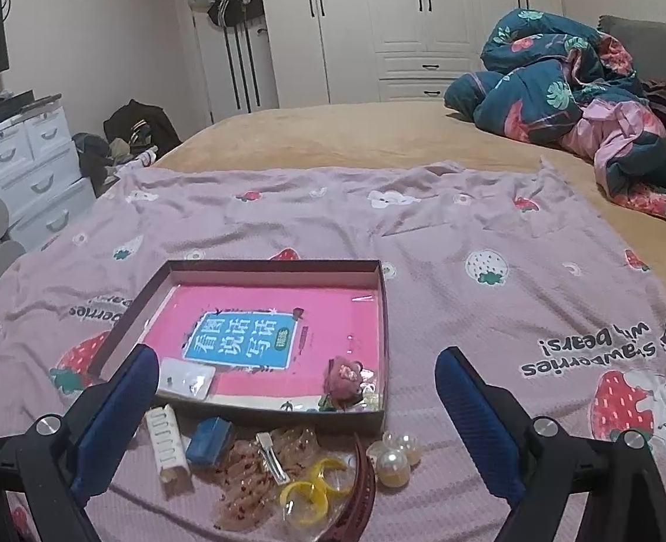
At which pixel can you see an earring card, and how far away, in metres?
(186, 378), 0.338 metres

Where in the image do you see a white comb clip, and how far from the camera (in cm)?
(169, 446), 25.4 cm

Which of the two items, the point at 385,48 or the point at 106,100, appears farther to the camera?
the point at 385,48

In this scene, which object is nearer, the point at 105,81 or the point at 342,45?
the point at 105,81

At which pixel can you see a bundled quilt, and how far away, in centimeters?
[571, 101], 82.5 centimeters

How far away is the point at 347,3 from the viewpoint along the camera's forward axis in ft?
6.893

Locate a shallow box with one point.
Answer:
(386, 313)

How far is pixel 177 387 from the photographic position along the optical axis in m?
0.328

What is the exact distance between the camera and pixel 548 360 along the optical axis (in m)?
0.331

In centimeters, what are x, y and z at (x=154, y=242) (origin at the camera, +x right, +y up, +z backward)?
(-31.3, 4.8, -58.0)

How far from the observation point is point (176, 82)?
277.0cm

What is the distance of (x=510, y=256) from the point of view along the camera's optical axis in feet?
1.557

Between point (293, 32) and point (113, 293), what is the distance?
2.539 meters

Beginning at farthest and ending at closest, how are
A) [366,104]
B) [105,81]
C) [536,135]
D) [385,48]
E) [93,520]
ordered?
[385,48]
[105,81]
[366,104]
[536,135]
[93,520]

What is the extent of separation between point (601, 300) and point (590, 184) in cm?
51.8

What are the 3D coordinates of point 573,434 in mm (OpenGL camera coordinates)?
(222, -149, -250)

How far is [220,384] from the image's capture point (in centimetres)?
34.7

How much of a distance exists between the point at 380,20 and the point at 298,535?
2.816 m

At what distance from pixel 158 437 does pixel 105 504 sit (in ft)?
0.295

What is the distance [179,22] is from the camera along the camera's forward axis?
8.671ft

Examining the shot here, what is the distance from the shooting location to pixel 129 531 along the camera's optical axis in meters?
0.206
